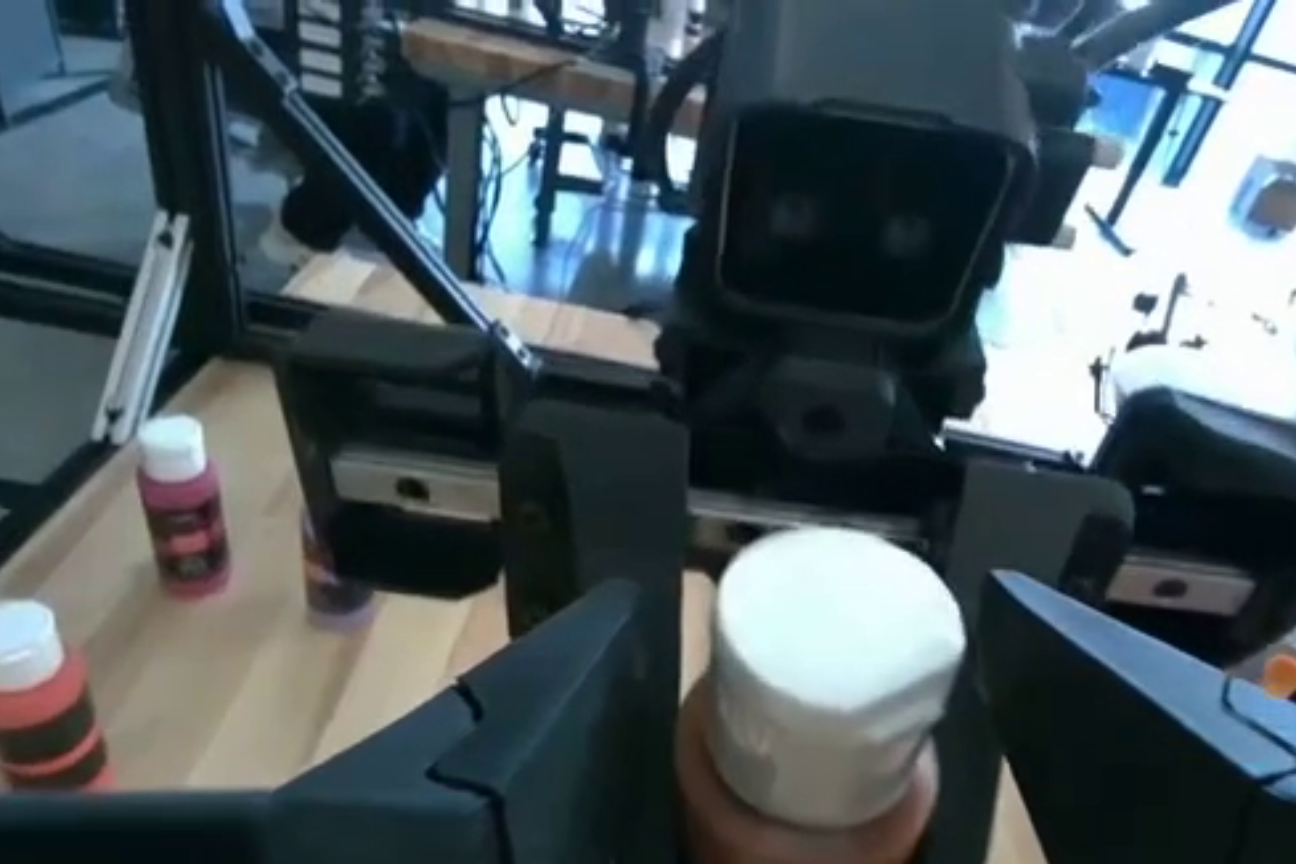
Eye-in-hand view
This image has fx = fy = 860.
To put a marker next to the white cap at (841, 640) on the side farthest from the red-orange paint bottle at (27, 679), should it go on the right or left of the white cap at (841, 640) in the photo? Right
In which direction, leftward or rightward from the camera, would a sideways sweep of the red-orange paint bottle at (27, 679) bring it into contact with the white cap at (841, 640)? Rightward
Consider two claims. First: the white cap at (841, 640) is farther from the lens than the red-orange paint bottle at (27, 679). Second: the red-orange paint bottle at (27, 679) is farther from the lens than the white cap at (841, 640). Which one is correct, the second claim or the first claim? The second claim
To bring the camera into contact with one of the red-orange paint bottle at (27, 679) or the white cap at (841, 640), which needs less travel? The white cap
